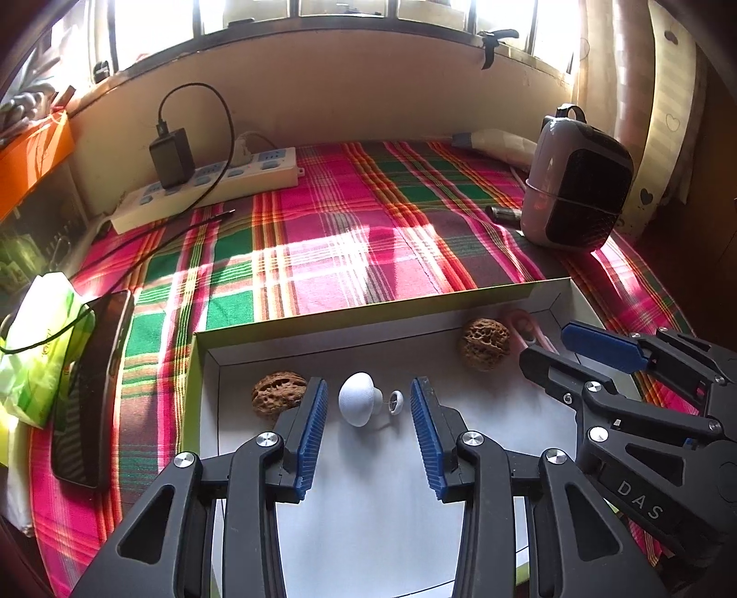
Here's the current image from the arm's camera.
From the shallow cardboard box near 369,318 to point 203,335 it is 0.09m.
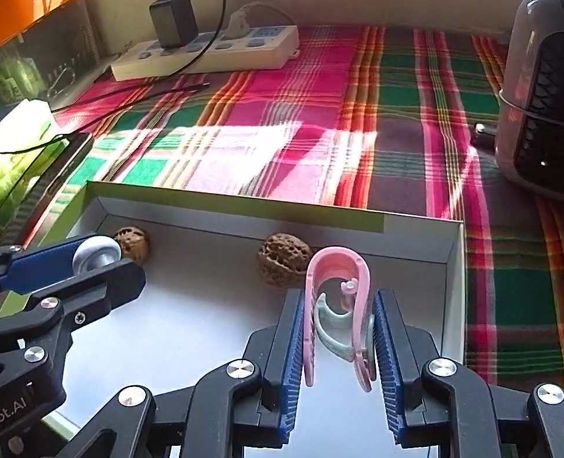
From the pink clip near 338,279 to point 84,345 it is 0.16m.
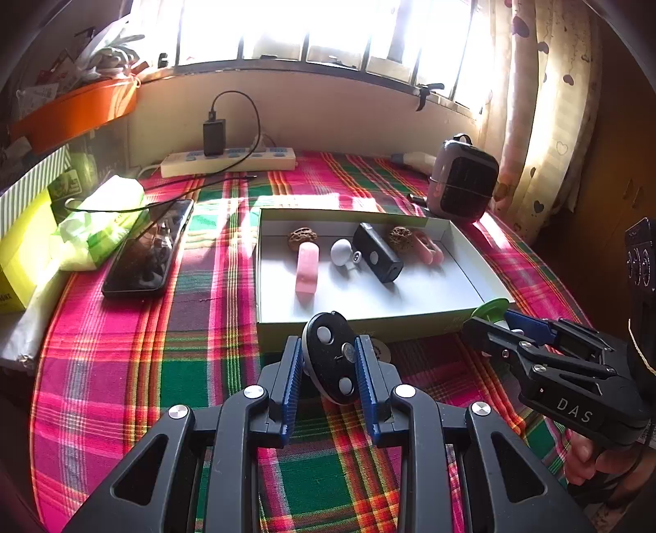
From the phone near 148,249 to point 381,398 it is 0.26m.
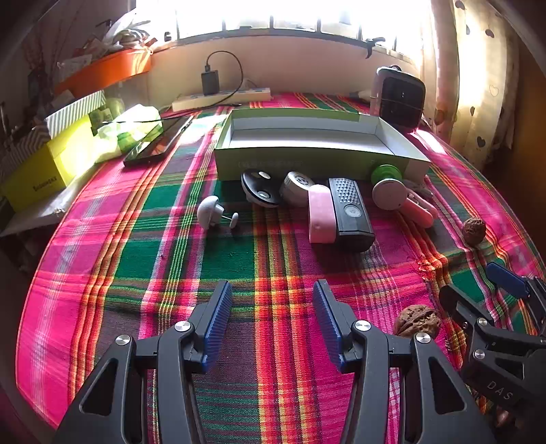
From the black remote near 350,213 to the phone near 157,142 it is 0.31m.
